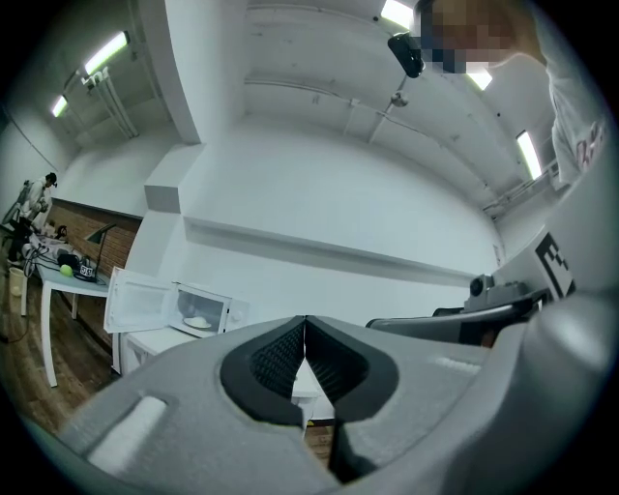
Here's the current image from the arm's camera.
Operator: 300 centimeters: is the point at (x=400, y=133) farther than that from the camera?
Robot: No.
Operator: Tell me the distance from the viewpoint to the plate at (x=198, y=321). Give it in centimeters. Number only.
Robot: 63
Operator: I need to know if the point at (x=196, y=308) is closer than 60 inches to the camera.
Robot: Yes.
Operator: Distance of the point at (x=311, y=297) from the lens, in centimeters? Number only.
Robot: 106
